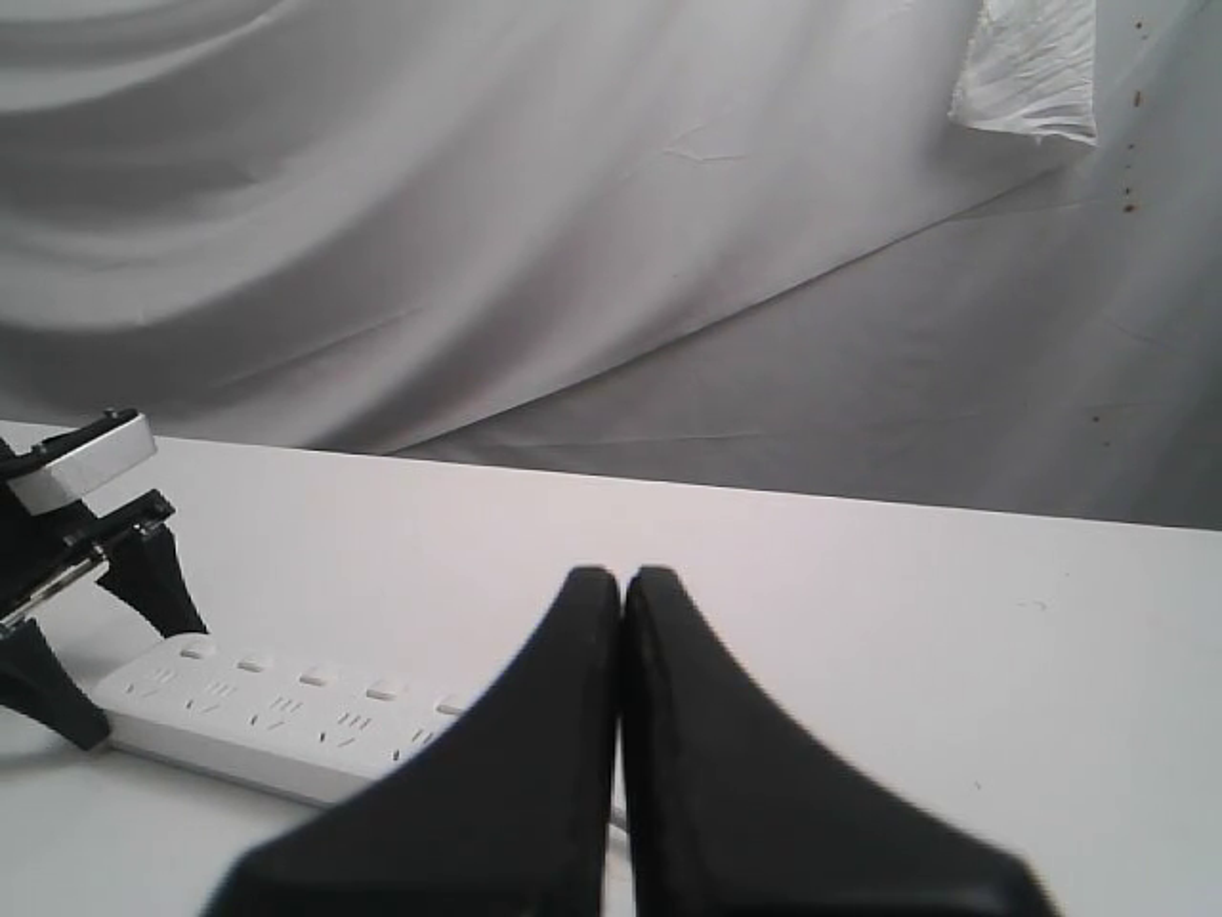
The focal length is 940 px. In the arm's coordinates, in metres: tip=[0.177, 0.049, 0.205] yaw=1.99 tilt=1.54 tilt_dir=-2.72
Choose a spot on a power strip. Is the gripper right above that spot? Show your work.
Power strip: at (230, 717)
Spot straight below the gripper: below the picture
Offset right in the picture: about -0.203 m
Offset up in the picture: about 0.277 m
Picture right, in the arm's axes = (cos(yaw), sin(yaw)) = (cos(1.99), sin(1.99)) = (-0.407, 0.913)
Picture up, in the arm's axes = (-sin(yaw), cos(yaw)) = (-0.913, -0.407)
Move = offset right * picture right + offset up * picture up = -0.203 * (-0.407, 0.913) + 0.277 * (-0.913, -0.407) = (-0.170, -0.298) m
Target = tip + move = (0.177, 0.049) + (-0.170, -0.298) = (0.007, -0.249) m
Length of the move = sqrt((-0.170)^2 + (-0.298)^2) = 0.343 m
Lined up (within 0.02 m)? 0.343 >= 0.02, so no
